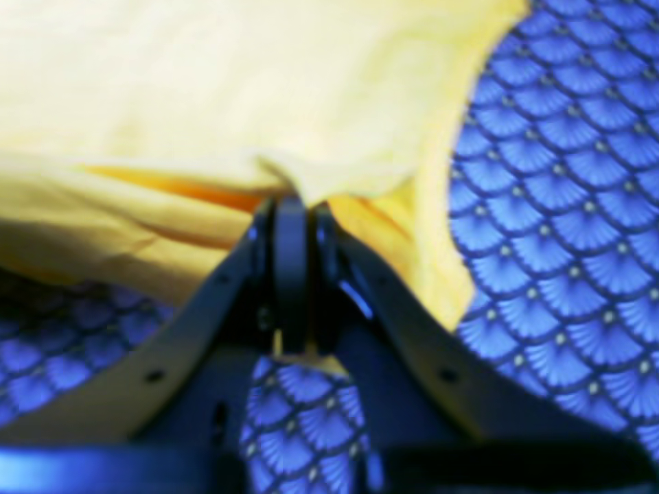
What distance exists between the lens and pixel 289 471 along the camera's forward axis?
0.721ft

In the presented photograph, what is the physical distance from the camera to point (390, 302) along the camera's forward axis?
77 millimetres

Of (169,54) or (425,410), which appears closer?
(425,410)

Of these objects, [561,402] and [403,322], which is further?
[561,402]

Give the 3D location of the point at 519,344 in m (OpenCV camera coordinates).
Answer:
(0.111, 0.058, 0.229)

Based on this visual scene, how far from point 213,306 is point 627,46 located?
31.7 centimetres

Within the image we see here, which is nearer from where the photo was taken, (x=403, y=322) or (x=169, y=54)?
(x=403, y=322)

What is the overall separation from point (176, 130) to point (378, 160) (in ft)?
0.472

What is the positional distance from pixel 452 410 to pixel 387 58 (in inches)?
10.32

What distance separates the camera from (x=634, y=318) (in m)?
0.223

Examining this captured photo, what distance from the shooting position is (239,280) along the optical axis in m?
0.082

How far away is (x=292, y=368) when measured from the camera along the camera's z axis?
231mm

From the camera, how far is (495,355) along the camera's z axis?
228 mm

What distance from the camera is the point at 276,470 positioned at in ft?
0.722

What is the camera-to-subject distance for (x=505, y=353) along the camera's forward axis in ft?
0.748

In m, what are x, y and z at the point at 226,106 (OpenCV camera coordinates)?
(-0.073, -0.100, 0.263)

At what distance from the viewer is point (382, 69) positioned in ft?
0.857

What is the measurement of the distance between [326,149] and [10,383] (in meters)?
0.267

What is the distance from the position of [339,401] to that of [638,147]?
0.786 feet

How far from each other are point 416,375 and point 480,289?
0.638 feet

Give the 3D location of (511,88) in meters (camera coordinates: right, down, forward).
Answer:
(0.120, -0.106, 0.257)
